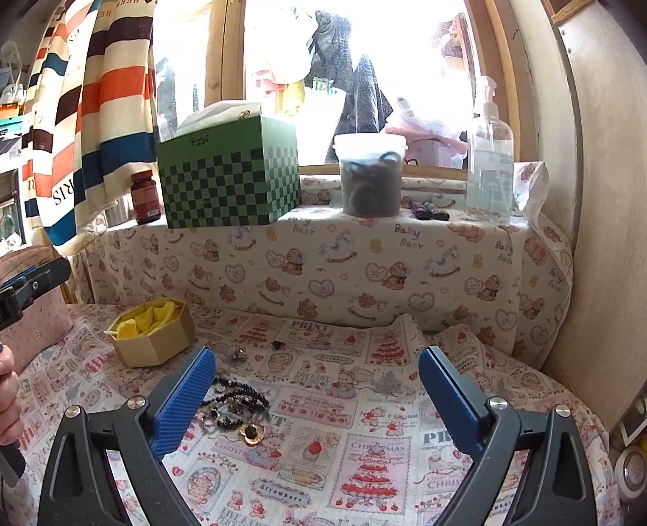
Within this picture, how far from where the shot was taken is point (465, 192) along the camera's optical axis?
14.50 inches

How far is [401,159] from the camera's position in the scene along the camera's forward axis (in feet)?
0.999

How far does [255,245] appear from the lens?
13.59 inches

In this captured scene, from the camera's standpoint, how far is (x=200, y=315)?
0.380m

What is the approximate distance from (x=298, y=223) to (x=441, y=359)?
0.857 feet

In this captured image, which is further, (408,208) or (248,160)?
(408,208)

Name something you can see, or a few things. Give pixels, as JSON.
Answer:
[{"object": "wooden panel", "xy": [610, 243]}]

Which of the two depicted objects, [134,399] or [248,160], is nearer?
[134,399]

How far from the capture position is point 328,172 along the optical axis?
0.444m

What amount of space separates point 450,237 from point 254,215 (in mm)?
237

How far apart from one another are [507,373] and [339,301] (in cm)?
25.3

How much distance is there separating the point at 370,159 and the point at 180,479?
1.234 feet

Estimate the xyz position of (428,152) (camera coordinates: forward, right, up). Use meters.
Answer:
(0.433, 0.199, 0.210)

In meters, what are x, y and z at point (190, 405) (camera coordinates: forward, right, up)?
(0.077, -0.049, -0.053)

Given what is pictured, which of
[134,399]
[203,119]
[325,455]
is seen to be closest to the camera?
[134,399]

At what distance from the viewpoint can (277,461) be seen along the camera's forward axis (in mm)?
158

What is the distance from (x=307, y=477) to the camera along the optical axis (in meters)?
0.146

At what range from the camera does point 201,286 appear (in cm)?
40.1
